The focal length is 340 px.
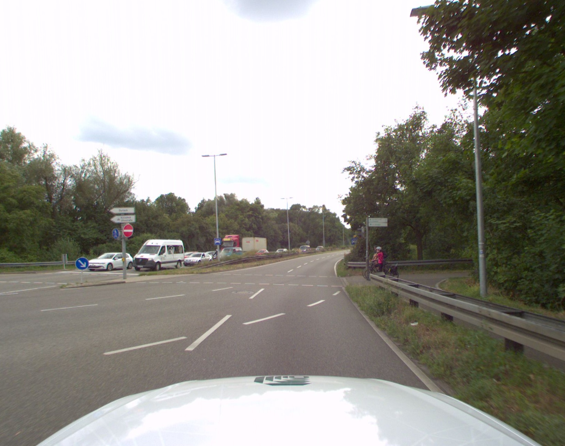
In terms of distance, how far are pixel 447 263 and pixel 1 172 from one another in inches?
1903

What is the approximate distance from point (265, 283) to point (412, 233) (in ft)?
56.7

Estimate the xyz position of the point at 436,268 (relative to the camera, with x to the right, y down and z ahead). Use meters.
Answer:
(10.49, 3.11, 22.85)

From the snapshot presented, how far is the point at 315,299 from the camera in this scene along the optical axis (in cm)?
1109

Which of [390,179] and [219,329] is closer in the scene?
[219,329]

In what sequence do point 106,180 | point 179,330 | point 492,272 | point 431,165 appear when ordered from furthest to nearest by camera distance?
point 106,180, point 431,165, point 492,272, point 179,330

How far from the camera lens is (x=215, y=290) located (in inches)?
508

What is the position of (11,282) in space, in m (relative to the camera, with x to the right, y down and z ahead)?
(-14.23, 3.14, 17.18)

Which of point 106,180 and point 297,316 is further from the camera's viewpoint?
point 106,180

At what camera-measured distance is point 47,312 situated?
829 centimetres

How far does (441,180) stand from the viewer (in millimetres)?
13388

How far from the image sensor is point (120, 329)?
6400mm

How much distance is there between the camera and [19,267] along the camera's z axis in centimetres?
3422

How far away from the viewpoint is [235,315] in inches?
312

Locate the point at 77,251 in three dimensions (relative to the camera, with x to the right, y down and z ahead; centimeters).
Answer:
(-2564, 360, 4135)

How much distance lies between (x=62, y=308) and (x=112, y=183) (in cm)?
5135

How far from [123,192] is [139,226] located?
1044 cm

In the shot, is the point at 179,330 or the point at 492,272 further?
the point at 492,272

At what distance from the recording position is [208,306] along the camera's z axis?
9.34m

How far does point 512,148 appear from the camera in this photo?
7666 millimetres

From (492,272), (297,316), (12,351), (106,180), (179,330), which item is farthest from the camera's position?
(106,180)

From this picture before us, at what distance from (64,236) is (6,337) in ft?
157

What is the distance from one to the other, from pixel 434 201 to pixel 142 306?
13649mm
